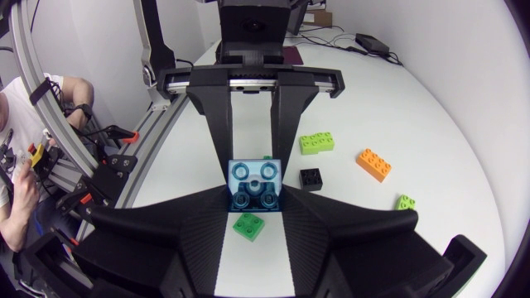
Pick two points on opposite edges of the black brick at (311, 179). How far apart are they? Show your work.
Actual span ≈ 3.4 cm
Edges: (299, 181), (321, 178)
Apparent span = √((321 - 299)² + (181 - 178)²) = 22 px
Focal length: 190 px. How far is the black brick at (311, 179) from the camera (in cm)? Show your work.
Depth = focal length × actual span / apparent span = 190 × 3.4 / 22 = 29.4 cm
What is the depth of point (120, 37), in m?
0.977
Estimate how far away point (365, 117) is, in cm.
40.3
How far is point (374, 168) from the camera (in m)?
0.278
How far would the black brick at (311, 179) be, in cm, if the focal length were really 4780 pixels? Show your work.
Depth = focal length × actual span / apparent span = 4780 × 3.4 / 22 = 738.7 cm
